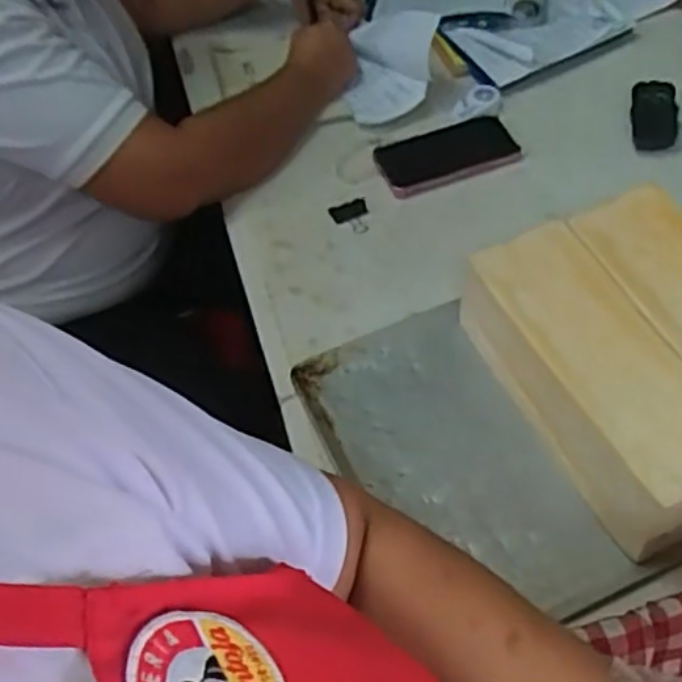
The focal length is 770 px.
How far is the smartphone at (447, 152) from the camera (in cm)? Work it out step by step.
Opposite edges: (381, 175), (511, 136)
True span parallel to the image plane ≈ 16.0 cm
Apparent span = sqrt((511 - 381)^2 + (175 - 136)^2) = 136 px
Distance = focal length * true span / apparent span = 770 * 16.0 / 136 = 90.6 cm
